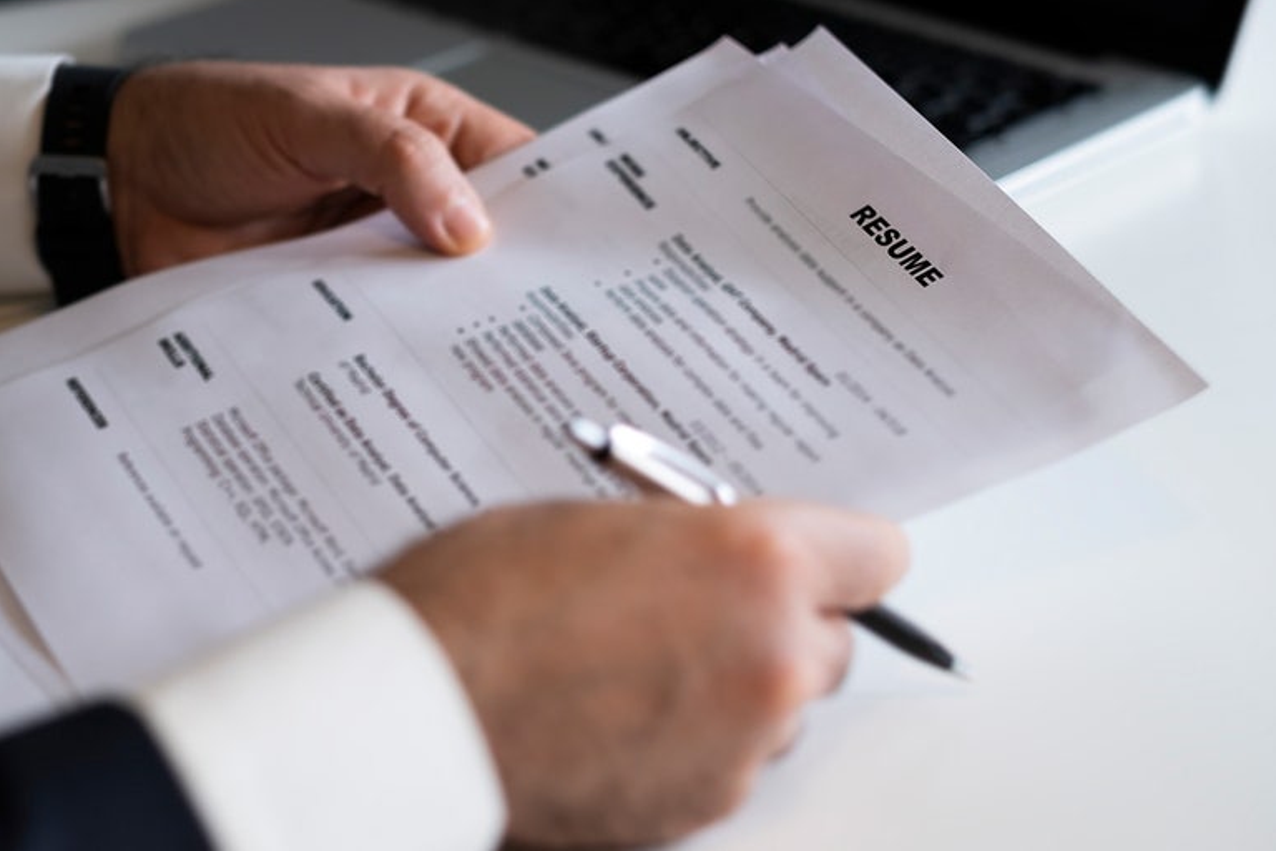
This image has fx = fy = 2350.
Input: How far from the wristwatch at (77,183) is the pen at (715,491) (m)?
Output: roughly 0.247 meters
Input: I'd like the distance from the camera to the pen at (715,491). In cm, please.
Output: roughly 53.4 centimeters
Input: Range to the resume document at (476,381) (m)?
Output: roughly 0.581 meters
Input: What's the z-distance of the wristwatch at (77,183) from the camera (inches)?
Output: roughly 27.0 inches
